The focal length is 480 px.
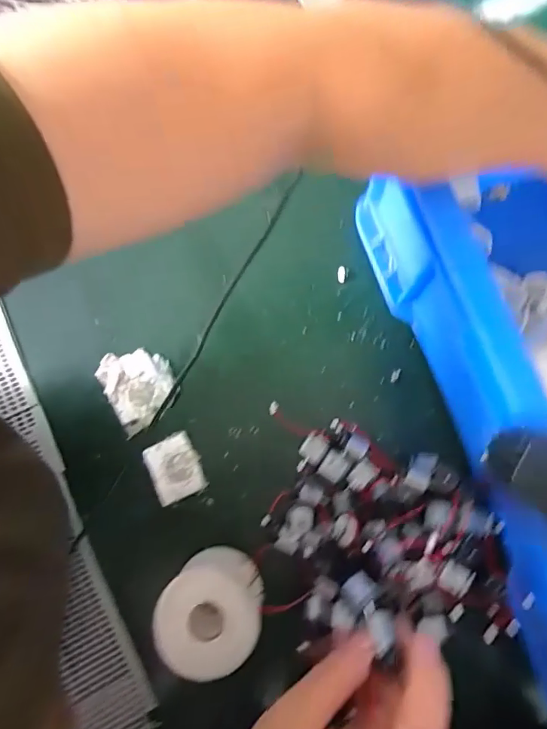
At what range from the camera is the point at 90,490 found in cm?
36.9

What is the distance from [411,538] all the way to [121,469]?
224 millimetres

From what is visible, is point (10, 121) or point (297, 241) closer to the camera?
point (10, 121)

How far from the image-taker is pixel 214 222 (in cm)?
36.1

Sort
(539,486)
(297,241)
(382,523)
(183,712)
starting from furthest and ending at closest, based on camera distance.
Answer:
(183,712) → (297,241) → (382,523) → (539,486)

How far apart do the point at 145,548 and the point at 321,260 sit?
26.7 cm

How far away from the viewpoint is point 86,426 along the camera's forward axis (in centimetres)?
38.1

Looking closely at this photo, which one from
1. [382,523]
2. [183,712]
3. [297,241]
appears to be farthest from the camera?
[183,712]

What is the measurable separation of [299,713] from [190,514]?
0.580 ft

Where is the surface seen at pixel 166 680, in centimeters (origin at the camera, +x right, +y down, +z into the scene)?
(-11.1, 32.8, 49.4)

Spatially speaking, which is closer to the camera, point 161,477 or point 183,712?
point 161,477

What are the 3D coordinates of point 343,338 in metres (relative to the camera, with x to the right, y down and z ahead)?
(0.057, -0.021, 0.392)

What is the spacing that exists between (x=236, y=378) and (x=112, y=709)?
25.1 centimetres

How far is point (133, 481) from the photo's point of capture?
372mm

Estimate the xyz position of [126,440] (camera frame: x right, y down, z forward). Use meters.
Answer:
(-0.116, 0.060, 0.377)

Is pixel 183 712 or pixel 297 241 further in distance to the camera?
pixel 183 712

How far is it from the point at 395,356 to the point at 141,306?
213mm

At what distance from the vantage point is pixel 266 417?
1.252 feet

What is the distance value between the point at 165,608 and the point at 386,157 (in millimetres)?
289

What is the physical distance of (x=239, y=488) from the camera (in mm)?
367

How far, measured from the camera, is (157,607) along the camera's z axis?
0.296m

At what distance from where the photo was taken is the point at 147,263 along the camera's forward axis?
1.247 ft

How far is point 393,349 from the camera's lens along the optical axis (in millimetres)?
393
